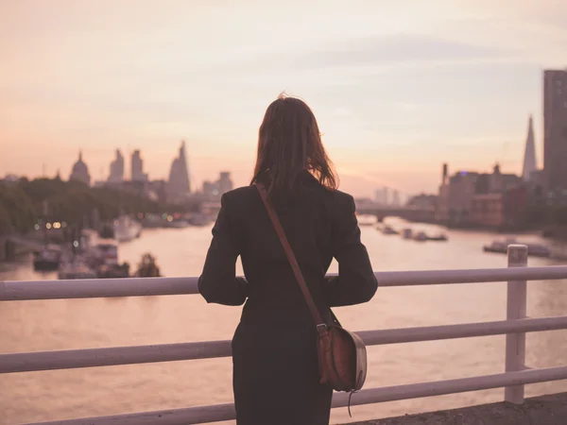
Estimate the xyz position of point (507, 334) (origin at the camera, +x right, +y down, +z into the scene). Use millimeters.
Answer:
(1546, 843, 4945)

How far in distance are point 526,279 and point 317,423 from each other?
251 cm

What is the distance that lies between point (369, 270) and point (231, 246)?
548mm

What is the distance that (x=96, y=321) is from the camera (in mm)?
49875

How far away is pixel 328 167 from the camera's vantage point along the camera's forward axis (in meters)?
2.87

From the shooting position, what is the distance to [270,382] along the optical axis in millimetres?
2750

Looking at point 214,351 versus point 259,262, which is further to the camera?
point 214,351

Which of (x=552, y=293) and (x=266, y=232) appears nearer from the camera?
(x=266, y=232)

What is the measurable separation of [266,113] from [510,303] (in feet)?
9.25

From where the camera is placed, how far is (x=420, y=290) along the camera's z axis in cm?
6588

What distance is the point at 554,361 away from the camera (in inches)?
1511

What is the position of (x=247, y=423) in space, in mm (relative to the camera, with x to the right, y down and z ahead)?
(-143, 828, 2816)

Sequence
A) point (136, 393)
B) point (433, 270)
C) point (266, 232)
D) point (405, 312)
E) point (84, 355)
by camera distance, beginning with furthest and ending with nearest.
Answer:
point (405, 312)
point (136, 393)
point (433, 270)
point (84, 355)
point (266, 232)

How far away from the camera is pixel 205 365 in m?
40.4

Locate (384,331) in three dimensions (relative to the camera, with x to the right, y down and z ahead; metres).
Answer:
(0.59, 0.70, 4.22)

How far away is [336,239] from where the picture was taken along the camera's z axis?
2.84m

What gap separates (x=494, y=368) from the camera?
3841cm

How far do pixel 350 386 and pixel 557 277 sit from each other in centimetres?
290

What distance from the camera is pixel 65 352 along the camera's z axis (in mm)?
3453

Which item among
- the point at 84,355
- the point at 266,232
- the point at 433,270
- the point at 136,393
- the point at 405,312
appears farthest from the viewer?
the point at 405,312

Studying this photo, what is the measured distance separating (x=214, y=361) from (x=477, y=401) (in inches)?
596

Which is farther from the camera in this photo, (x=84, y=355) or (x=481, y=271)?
(x=481, y=271)

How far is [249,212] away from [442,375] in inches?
1425
